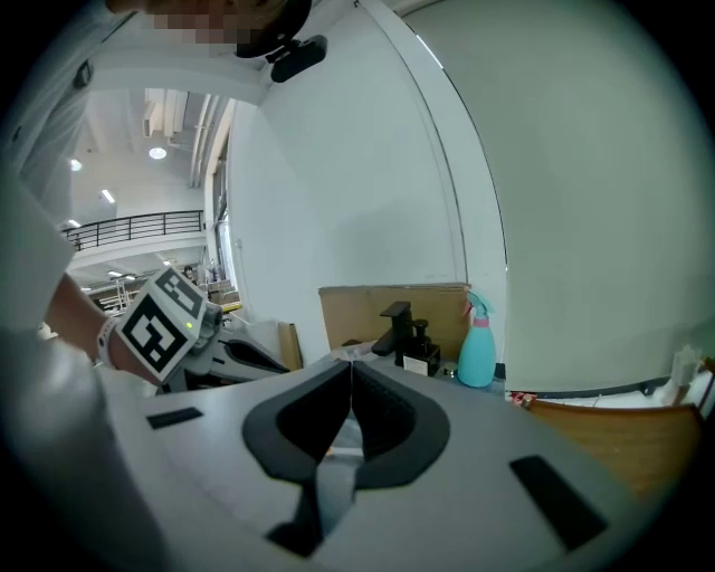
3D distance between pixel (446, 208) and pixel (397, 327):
33.4 centimeters
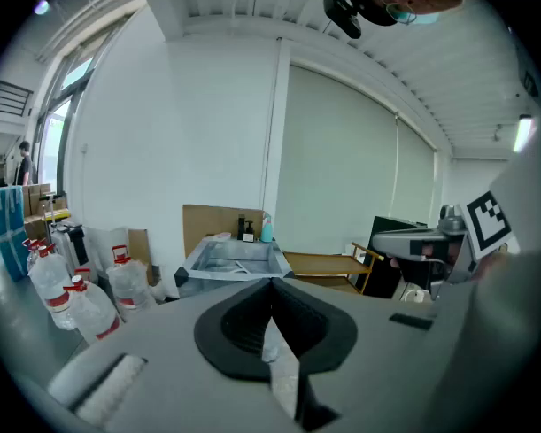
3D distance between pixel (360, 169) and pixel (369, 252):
95.3 centimeters
